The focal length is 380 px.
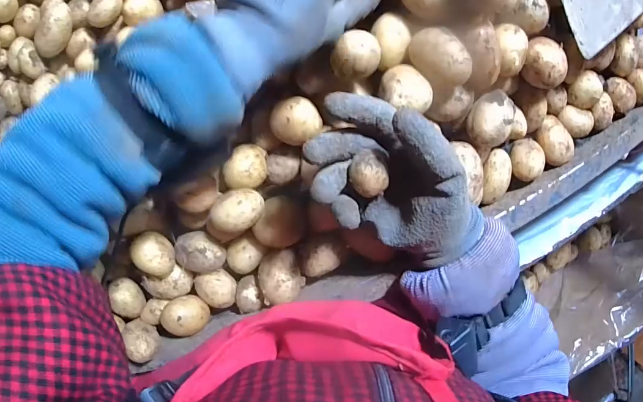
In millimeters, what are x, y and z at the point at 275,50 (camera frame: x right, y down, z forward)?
(-29, -98, 231)

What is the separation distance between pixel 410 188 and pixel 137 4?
298 millimetres

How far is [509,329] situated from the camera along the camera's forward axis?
1.011 ft

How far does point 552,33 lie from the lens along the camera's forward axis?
323mm

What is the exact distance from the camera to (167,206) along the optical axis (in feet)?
1.174

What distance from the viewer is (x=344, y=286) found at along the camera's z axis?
37.5 centimetres

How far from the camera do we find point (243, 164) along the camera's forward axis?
0.334 m

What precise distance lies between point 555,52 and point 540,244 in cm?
21.8

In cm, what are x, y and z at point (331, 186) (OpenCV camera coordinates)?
(0.7, -1.0, 25.5)

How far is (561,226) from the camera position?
1.268 ft

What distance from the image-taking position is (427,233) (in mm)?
284

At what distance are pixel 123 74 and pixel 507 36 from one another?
1.027ft

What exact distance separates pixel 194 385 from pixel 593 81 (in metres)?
0.472

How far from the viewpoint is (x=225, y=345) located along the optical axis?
194 mm

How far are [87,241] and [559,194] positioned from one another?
0.438 meters

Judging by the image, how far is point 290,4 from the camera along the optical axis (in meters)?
0.216

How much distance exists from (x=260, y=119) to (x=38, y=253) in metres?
0.239

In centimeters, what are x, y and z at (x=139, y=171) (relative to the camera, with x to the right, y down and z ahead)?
(-11.4, -1.7, 21.7)
